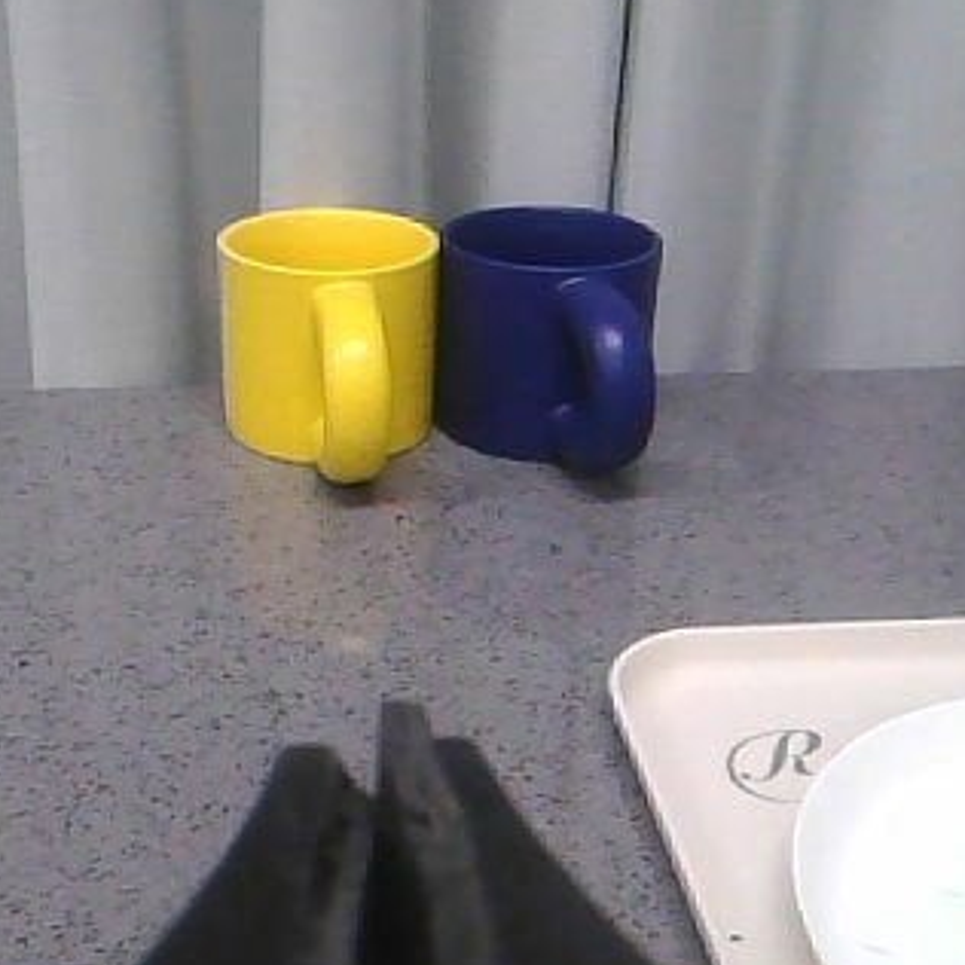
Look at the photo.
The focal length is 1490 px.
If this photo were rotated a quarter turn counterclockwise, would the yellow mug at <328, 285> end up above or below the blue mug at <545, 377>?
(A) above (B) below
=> B
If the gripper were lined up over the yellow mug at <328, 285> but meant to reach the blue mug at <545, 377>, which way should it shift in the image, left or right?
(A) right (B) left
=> A
